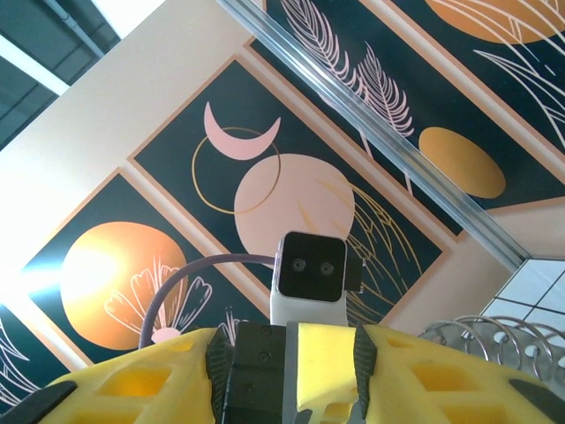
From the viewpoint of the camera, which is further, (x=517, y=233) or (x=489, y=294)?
(x=489, y=294)

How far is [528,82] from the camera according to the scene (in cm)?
40.7

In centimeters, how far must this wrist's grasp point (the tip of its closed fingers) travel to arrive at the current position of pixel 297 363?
5.2

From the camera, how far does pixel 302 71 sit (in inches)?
29.36

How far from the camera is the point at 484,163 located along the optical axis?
0.585 meters

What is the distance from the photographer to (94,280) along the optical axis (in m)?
0.709

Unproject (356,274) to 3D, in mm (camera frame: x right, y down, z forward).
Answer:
(49, 39, 231)

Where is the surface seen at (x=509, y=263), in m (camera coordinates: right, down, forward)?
(0.469, 0.099, 0.712)

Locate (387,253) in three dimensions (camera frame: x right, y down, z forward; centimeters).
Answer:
(21.9, 7.8, 72.9)

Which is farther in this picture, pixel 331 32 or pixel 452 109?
pixel 331 32

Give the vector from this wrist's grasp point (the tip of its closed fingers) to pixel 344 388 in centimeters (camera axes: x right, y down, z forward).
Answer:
(2.0, 2.7, 3.1)

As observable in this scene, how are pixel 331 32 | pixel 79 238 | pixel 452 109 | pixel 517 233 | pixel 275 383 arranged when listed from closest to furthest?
pixel 275 383 < pixel 452 109 < pixel 331 32 < pixel 517 233 < pixel 79 238

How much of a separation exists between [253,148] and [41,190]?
44.9cm

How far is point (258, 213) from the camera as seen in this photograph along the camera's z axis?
733mm

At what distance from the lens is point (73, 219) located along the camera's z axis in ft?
2.350

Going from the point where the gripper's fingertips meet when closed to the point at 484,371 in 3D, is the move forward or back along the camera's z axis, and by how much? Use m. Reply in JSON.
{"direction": "back", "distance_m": 0.029}

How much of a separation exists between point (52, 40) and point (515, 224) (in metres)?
3.164

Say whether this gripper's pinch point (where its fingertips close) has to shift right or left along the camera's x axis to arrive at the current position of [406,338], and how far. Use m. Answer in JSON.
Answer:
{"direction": "right", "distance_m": 0.026}

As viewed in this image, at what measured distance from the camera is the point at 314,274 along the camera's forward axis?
0.217 metres

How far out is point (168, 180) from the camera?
28.82 inches

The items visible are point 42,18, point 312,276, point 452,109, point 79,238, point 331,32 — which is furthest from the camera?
point 42,18

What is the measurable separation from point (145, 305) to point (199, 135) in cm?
36.9

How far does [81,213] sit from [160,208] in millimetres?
162

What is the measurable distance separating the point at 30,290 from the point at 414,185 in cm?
82.3

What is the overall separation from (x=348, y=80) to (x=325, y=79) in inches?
2.27

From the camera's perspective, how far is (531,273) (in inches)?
24.57

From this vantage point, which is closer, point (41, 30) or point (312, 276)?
point (312, 276)
